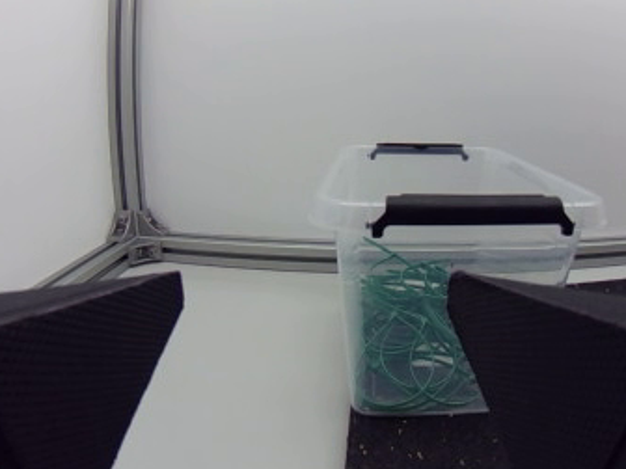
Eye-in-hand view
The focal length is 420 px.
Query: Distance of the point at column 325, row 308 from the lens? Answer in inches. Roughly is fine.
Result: 20
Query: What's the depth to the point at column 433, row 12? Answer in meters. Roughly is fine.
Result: 0.53
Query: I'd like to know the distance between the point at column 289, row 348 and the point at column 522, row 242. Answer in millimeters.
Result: 272
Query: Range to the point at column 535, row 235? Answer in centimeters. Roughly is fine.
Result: 23
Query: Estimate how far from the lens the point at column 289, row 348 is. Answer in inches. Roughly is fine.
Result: 17
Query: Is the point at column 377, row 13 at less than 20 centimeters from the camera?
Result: No
